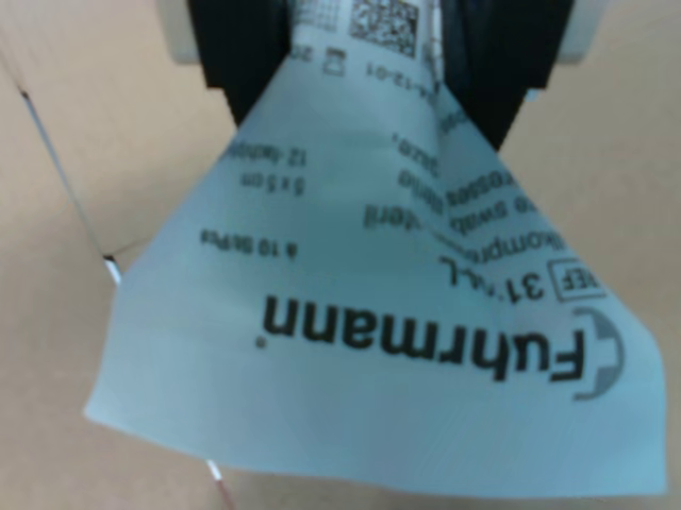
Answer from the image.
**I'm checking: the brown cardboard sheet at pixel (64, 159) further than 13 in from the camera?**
No

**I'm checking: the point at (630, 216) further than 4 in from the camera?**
Yes

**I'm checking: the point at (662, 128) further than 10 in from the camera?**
No

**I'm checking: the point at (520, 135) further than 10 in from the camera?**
No

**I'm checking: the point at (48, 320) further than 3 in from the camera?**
Yes

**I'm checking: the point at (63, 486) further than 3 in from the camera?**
Yes

